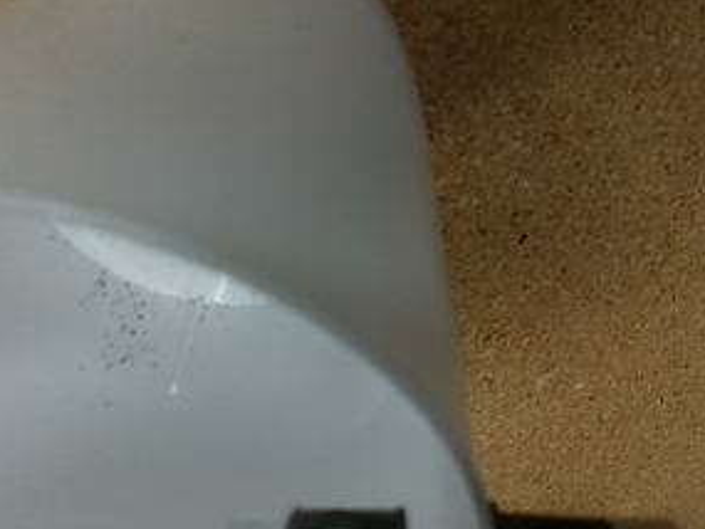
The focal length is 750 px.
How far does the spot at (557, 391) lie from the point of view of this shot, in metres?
~0.240 metres
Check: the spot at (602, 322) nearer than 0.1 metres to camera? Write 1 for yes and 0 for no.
0
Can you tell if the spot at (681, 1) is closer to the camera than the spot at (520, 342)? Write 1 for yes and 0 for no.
1
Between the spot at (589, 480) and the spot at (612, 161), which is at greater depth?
the spot at (589, 480)
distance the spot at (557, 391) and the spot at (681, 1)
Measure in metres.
~0.122 metres
